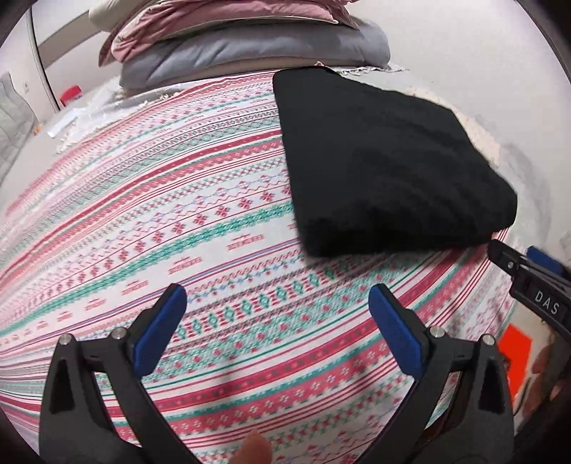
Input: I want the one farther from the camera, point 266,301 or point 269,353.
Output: point 266,301
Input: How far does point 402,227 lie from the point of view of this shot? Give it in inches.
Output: roughly 6.7 inches
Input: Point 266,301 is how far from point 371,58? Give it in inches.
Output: roughly 31.0 inches
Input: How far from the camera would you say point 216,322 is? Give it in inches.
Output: roughly 7.1 inches
